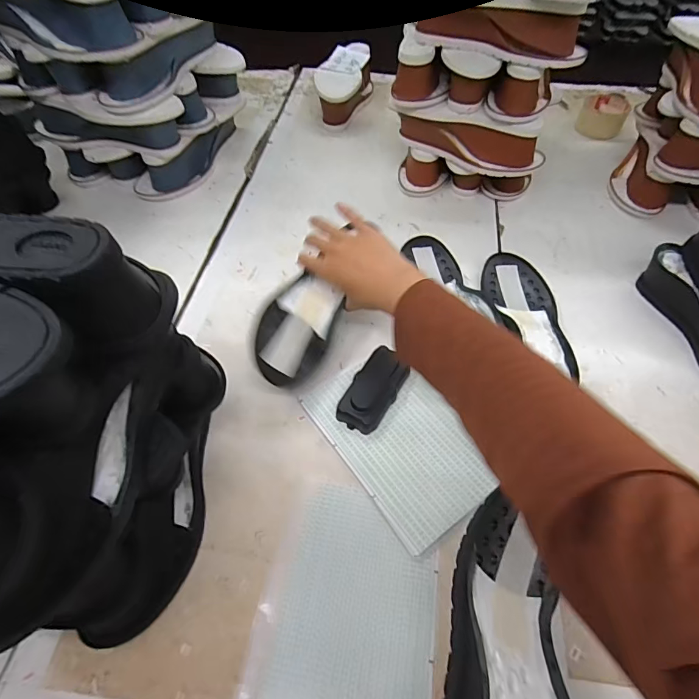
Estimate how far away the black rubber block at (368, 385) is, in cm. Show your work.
Edges: (396, 355), (347, 428)
Real size: about 10.1 cm
Size in the image = sqrt((396 - 347)^2 + (428 - 355)^2) = 88 px
Focal length: about 420 px
Depth = focal length * real size / size in the image = 420 * 10.1 / 88 = 48.2 cm
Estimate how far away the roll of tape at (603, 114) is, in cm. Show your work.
Edges: (577, 117), (627, 117)
Real size: about 10.1 cm
Size in the image = 627 - 577 = 50 px
Depth = focal length * real size / size in the image = 420 * 10.1 / 50 = 84.8 cm
